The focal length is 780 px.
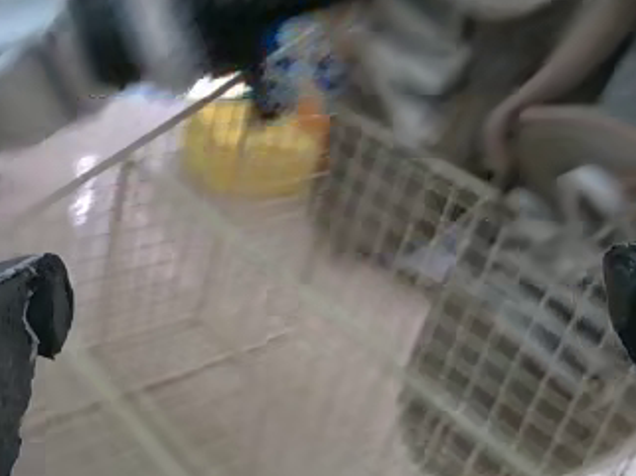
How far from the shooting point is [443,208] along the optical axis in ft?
1.079

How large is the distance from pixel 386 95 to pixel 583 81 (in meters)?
0.090

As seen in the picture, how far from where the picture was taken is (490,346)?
1.019 ft

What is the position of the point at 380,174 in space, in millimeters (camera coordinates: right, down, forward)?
(27, -28, 346)

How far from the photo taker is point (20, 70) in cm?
29.9

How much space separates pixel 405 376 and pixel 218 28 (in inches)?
6.42

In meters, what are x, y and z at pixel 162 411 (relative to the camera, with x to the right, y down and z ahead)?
(-0.083, 0.093, 0.417)

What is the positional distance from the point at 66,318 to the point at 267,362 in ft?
1.233

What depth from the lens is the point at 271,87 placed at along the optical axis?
0.353m

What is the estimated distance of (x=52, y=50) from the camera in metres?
0.300

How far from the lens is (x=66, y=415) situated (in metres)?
0.389

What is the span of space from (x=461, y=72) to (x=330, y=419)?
0.225m

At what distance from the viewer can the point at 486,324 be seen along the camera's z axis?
310 mm

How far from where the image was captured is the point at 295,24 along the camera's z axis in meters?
0.337

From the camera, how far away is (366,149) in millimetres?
347

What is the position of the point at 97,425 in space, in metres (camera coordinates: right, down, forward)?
(-0.111, 0.094, 0.388)

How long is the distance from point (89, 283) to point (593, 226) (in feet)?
1.084
